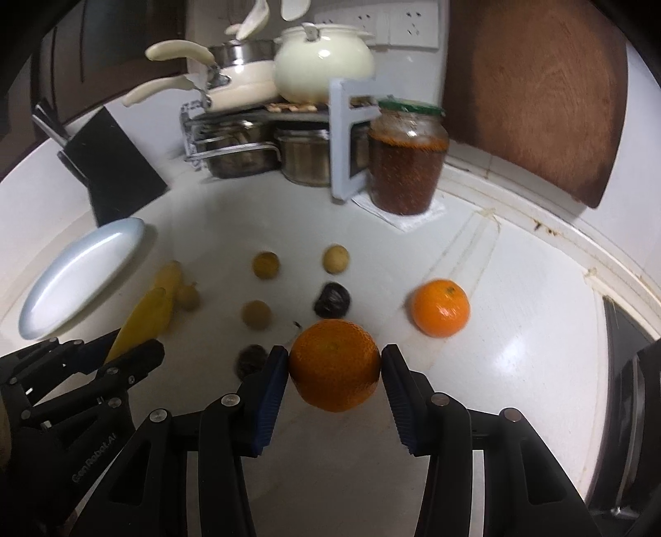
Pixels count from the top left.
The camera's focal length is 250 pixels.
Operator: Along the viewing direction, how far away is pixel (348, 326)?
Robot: The camera is 121mm from pixel (348, 326).
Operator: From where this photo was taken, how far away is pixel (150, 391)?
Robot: That's 155mm.
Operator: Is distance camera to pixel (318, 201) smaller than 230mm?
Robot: No.
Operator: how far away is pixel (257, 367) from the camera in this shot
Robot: Roughly 157mm.
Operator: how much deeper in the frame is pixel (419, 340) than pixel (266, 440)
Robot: Something like 125mm.
